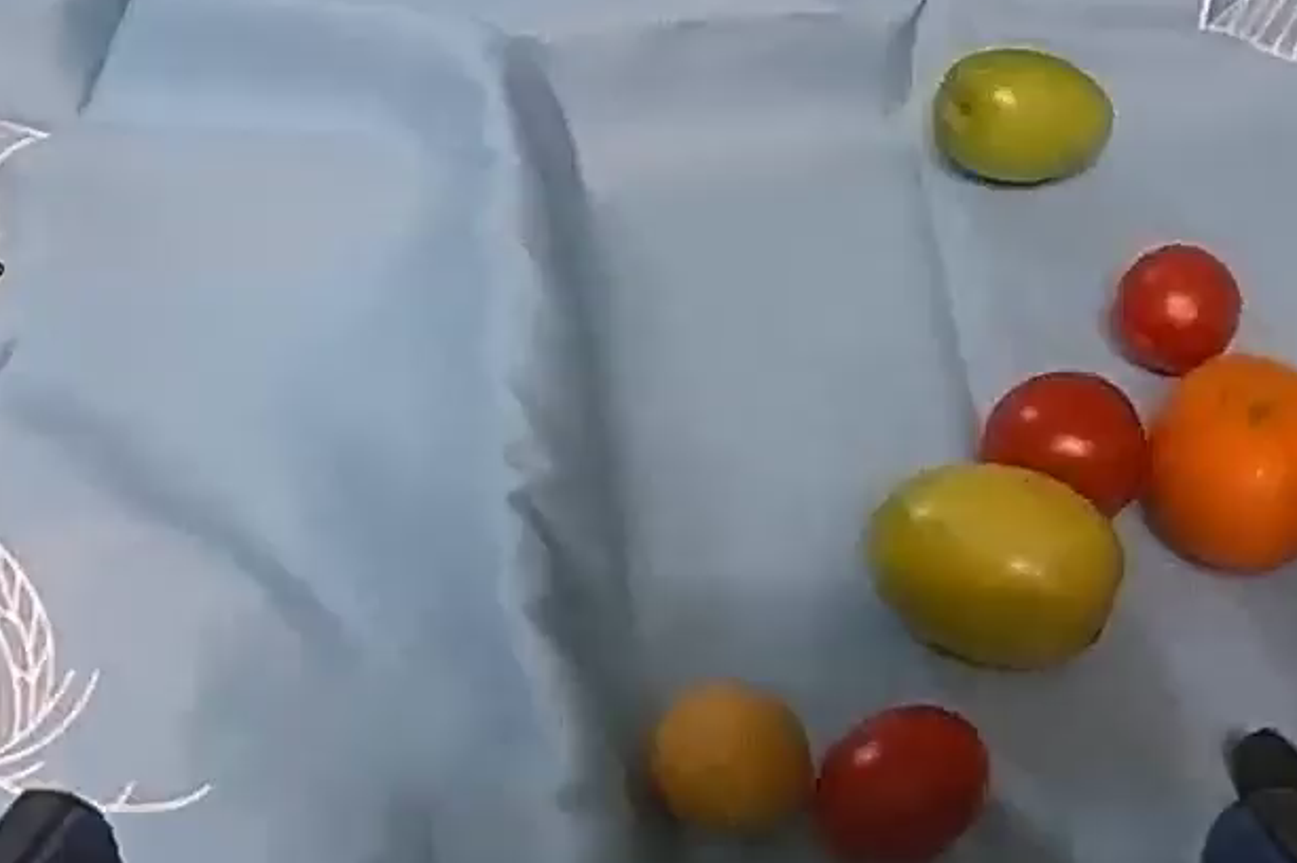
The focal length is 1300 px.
Do you know how wide the green fruit at (995, 565) is in centimeters? Answer in a sentence. The estimated width of the green fruit at (995, 565) is 4.4 centimeters.
the red tomato at (902, 785) how wide
Measure in centimeters. Answer in a sentence. The span of the red tomato at (902, 785) from edge to edge is 3.0 centimeters.
Of the two, the green fruit at (995, 565) and the blue flowered cloth, which is closest to the camera? Answer in a sentence. Between the green fruit at (995, 565) and the blue flowered cloth, the one more in the foreground is the green fruit.
Measure how far the blue flowered cloth at (326, 280) and the green fruit at (995, 565) are from each other. Measure in centimeters. Answer in a sentence. The actual distance between the blue flowered cloth at (326, 280) and the green fruit at (995, 565) is close to 15.7 centimeters.
Please report the distance between the lens and the red tomato at (902, 785). Measure in centimeters. Answer in a sentence. From the look of it, the red tomato at (902, 785) is 19.6 centimeters from the camera.
